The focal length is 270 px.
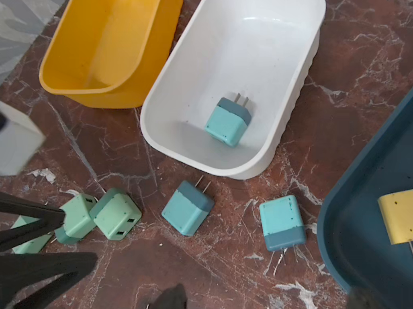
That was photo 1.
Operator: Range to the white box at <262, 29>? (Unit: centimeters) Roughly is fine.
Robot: about 38 centimeters
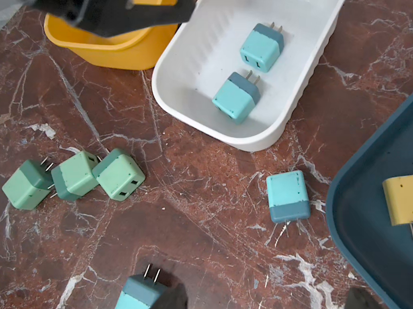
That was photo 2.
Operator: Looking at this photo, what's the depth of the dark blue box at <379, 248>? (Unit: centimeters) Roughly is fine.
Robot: about 24 centimeters
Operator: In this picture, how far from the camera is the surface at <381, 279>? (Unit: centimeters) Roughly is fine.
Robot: about 24 centimeters
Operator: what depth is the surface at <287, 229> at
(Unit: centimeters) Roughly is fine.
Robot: about 29 centimeters
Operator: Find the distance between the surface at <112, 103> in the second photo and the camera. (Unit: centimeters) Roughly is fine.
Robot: about 42 centimeters
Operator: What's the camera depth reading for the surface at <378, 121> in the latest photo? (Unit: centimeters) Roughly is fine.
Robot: about 28 centimeters
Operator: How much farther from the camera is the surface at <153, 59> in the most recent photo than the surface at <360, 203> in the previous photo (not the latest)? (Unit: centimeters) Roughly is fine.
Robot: 13 centimeters
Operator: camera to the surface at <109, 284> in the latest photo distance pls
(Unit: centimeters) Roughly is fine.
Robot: about 34 centimeters
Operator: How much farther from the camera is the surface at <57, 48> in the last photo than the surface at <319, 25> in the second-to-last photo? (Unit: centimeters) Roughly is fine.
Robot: 21 centimeters
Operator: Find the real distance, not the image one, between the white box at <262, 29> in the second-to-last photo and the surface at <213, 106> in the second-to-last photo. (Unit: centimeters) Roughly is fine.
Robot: about 13 centimeters
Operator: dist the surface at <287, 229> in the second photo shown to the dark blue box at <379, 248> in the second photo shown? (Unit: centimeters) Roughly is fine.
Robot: about 9 centimeters
